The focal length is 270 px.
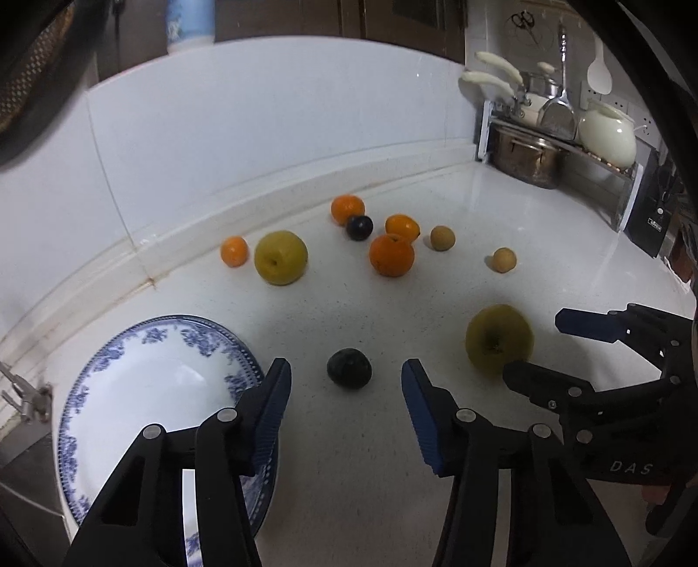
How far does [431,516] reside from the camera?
104 mm

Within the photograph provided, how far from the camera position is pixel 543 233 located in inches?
12.19

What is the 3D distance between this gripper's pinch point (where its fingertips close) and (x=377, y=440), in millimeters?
55

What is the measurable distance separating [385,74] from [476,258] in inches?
12.40

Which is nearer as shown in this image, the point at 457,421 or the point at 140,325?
the point at 457,421

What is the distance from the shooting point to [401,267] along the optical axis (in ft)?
0.770

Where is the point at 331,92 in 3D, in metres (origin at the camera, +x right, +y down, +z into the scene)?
(-0.019, -0.274, 0.284)

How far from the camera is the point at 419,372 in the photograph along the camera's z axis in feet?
0.334

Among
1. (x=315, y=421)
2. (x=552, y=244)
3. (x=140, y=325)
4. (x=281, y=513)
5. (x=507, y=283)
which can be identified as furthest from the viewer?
(x=552, y=244)

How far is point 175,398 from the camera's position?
0.156m

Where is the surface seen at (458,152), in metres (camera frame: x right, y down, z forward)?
(0.253, -0.321, 0.501)

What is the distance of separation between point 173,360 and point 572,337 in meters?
0.346

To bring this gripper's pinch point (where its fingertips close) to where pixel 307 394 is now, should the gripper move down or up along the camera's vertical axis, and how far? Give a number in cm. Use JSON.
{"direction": "down", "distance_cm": 2.9}

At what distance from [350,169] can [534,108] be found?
18.23 inches

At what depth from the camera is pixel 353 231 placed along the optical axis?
0.281 metres

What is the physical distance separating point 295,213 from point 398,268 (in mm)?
182

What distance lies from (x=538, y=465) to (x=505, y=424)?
11.1cm

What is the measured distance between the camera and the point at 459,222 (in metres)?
0.321

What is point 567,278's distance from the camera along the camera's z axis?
9.34 inches

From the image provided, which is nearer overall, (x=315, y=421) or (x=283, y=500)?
(x=283, y=500)

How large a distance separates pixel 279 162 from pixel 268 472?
33.0 cm

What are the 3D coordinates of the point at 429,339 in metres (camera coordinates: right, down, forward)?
(0.063, 0.033, 0.194)

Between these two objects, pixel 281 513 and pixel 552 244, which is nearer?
pixel 281 513

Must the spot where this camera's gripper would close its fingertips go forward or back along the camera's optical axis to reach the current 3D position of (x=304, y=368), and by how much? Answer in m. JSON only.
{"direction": "forward", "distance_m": 0.050}

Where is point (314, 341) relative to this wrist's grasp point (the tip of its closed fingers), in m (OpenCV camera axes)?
(-0.023, -0.001, 0.068)

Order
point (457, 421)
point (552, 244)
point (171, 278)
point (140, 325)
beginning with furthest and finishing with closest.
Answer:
point (552, 244)
point (171, 278)
point (140, 325)
point (457, 421)

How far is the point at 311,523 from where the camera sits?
0.347ft
